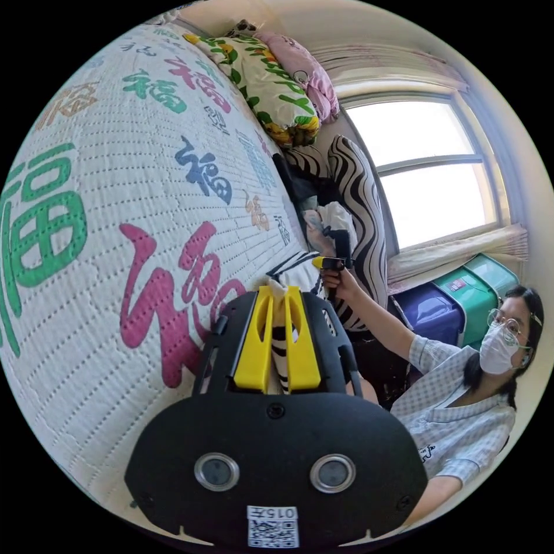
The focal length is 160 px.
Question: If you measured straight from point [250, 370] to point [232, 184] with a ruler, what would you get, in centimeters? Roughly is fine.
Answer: Roughly 21 cm.

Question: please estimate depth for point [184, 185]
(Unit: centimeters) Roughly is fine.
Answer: About 12 cm.

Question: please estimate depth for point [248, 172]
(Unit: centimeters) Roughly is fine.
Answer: Looks like 25 cm.

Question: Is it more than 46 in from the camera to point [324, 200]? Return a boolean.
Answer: false

